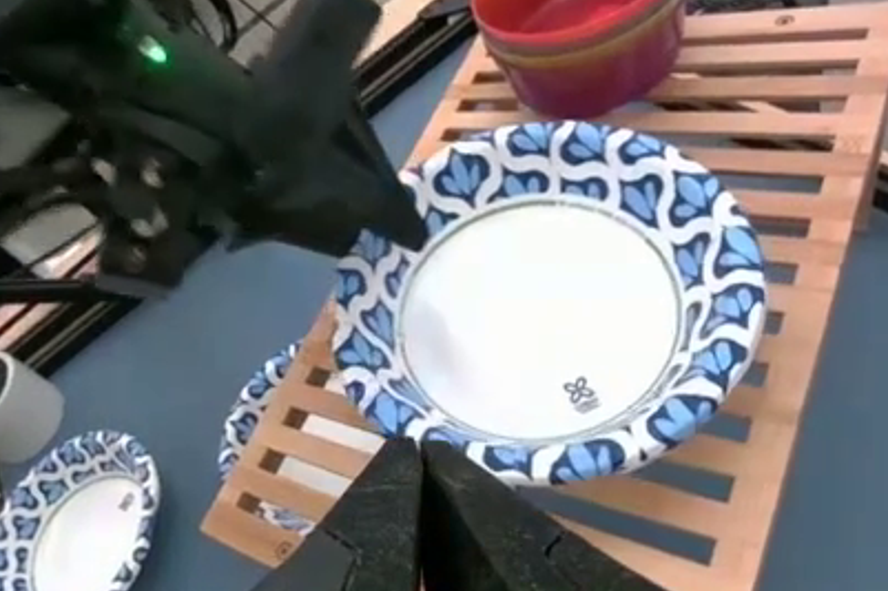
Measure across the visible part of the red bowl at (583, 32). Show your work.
Real span ≈ 11.5 cm
Endpoints: (481, 32), (680, 32)
Span in pixels = 680 - 481 = 199 px
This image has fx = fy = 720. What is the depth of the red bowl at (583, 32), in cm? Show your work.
Depth = focal length · real span / span in pixels = 720 · 11.5 / 199 = 41.6 cm
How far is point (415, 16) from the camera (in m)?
0.857
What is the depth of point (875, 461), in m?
0.427
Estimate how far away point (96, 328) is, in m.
0.869
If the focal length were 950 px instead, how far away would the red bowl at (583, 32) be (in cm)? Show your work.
Depth = focal length · real span / span in pixels = 950 · 11.5 / 199 = 54.9 cm
